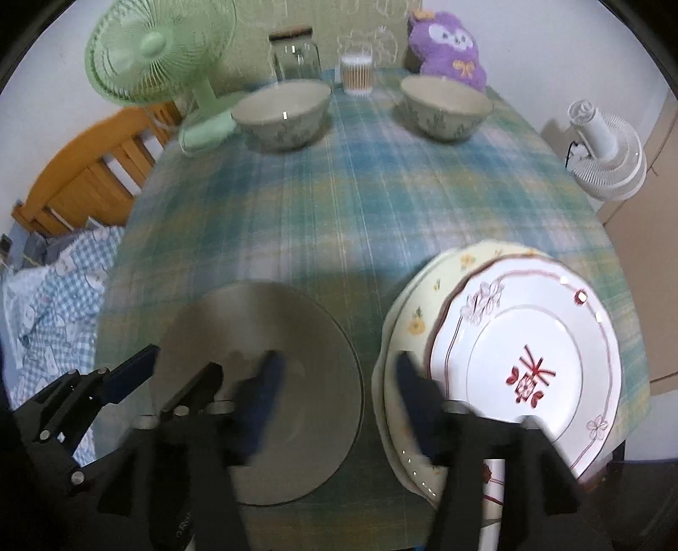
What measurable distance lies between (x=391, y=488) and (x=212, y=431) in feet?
0.52

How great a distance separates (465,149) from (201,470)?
39.2 cm

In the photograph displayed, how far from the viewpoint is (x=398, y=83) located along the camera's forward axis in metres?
0.38

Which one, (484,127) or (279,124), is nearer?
(279,124)

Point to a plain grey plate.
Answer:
[271,339]

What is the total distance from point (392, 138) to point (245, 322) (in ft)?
0.97

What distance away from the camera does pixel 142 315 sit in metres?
0.23

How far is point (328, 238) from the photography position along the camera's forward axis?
24.0 cm

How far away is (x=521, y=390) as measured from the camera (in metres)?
0.14

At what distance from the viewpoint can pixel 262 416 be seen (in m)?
0.08

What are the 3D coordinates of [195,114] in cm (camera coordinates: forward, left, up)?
(36.0, 27.1, 33.8)

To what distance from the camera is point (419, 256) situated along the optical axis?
8.84 inches

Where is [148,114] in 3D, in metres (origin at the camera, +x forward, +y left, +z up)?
(0.369, 0.425, 0.397)

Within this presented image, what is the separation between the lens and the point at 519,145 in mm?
290

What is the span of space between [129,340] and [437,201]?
0.36 m

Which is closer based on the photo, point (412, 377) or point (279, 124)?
point (412, 377)

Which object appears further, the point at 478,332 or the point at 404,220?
the point at 404,220

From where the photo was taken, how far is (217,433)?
64mm
